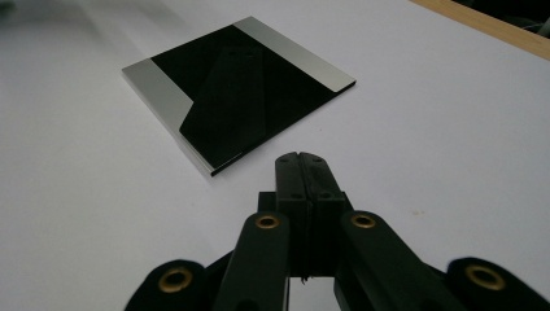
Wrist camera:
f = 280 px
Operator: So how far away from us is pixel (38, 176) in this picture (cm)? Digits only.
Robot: 19.9
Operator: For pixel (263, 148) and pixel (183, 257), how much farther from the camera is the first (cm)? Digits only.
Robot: 5.0
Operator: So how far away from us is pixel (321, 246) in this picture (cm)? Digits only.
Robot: 7.6
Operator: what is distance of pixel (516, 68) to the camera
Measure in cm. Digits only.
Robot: 28.4
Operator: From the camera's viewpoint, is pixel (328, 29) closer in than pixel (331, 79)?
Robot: No
